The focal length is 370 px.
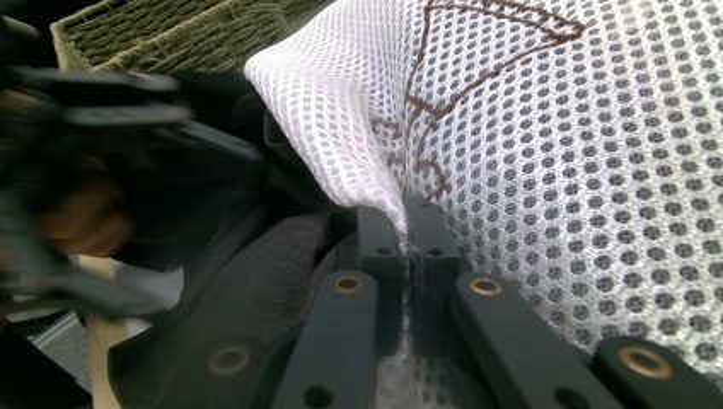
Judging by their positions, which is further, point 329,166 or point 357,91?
point 357,91

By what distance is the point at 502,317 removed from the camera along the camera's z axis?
6.0cm

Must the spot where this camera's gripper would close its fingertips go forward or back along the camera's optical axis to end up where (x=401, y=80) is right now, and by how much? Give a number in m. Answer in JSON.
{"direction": "forward", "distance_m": 0.042}

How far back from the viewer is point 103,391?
23.6 cm

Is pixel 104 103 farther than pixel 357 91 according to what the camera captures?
Yes

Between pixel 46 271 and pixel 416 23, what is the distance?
17.9cm

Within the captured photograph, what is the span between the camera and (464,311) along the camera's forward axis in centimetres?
6.4

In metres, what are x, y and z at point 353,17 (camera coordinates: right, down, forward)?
(-0.003, -0.085, 0.169)

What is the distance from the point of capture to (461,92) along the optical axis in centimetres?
13.1

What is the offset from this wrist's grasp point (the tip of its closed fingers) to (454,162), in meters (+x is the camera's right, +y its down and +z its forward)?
(0.021, -0.020, 0.005)

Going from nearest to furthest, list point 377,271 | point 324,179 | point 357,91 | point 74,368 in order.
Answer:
1. point 377,271
2. point 324,179
3. point 357,91
4. point 74,368

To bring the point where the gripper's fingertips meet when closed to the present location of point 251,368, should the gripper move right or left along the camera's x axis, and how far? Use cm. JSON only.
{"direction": "left", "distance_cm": 2.4}

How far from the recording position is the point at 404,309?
0.274 feet

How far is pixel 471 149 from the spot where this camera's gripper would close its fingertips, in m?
0.034

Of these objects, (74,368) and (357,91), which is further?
(74,368)

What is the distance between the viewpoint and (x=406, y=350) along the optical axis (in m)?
0.084

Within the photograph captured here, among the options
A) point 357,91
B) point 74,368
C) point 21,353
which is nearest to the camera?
point 357,91

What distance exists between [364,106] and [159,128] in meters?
0.103

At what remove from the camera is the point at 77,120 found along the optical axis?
156 mm

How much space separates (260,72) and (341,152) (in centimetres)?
6.3

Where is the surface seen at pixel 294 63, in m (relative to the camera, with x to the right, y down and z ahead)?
(-0.027, -0.056, 0.149)

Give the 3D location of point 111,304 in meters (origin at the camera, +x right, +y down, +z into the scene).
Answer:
(-0.098, 0.040, 0.145)

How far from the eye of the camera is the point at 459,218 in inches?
4.26

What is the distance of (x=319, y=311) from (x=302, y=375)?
14mm

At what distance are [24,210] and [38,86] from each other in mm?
53

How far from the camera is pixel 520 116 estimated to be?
0.350 ft

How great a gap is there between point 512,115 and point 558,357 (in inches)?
3.01
